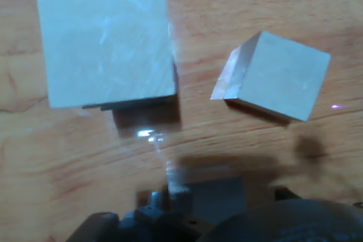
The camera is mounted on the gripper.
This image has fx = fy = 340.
What gripper opening do I need for the angled block at column 275, row 76? Say it as you would aloud. fifty-nine millimetres
ok so the angled block at column 275, row 76 and the tall block at column 104, row 42, which one is further away from the camera in this shot the angled block
